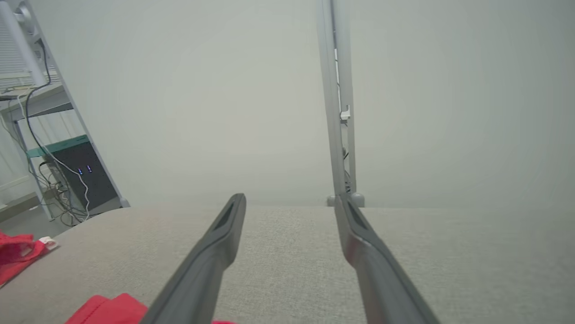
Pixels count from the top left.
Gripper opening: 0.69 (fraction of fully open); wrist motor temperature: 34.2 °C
Input: What's the 3D distance the spot at pixel (108,310) to the point at (257,216)?
Output: around 24.2 cm
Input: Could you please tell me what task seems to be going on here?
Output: Probably handling or folding red cloth
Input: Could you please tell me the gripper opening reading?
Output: The gripper opening reads 0.69 of fully open.
Input: does the spot at pixel (108,310) sit closer to the lens than the point at (134,51) does
Output: yes
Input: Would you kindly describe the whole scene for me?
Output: Two dark grey gripper fingers reach out over a light grey surface, with pieces of red fabric at the lower left. A plain pale panel stands behind the surface, with a metal post in front of it. On the far left there is a desk with loose cables and a dark box beneath it.
Input: Find the depth of the point at (223,300).
Output: around 24.4 cm
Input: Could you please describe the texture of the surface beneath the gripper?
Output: It is light grey with a fine, speckled texture.
